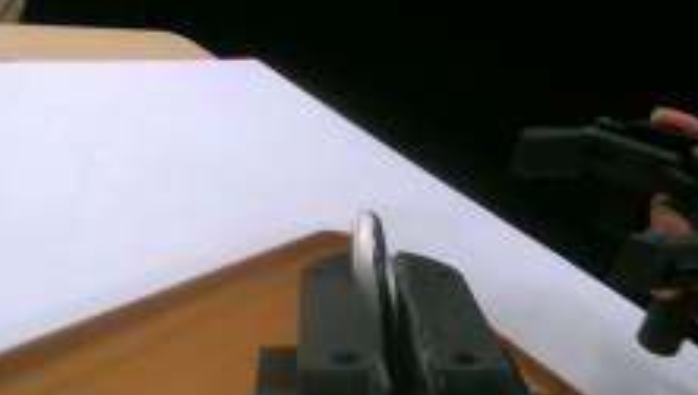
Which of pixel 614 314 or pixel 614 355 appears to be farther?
pixel 614 314

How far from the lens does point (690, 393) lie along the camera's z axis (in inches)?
18.35

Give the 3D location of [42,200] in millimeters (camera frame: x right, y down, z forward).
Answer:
(-152, 2, 333)

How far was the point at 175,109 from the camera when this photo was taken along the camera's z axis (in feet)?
1.64

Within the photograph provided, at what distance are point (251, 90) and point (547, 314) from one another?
0.31m

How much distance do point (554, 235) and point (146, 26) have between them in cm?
96.8

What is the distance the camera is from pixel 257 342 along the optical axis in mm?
306

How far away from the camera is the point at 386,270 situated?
10.5 cm

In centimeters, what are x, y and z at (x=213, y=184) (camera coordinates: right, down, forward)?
(-8.5, -0.7, 42.7)

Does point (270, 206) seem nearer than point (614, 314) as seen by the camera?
Yes

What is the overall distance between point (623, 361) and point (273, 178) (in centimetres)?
26.7

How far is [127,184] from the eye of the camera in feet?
1.25

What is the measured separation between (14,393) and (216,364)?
0.273 ft

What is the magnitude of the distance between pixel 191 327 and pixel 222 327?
16mm

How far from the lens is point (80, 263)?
305 millimetres

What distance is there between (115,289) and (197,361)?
0.178 feet

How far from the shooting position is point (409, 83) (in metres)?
1.32

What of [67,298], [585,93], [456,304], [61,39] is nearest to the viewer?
[456,304]

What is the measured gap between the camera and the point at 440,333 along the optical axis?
0.274 ft

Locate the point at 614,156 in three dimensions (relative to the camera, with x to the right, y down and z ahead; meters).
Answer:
(0.136, -0.020, 0.365)

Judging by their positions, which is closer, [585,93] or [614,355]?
[614,355]

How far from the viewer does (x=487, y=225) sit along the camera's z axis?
0.57 metres

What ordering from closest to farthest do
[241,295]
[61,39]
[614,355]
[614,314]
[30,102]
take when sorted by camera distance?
[241,295] < [30,102] < [614,355] < [614,314] < [61,39]
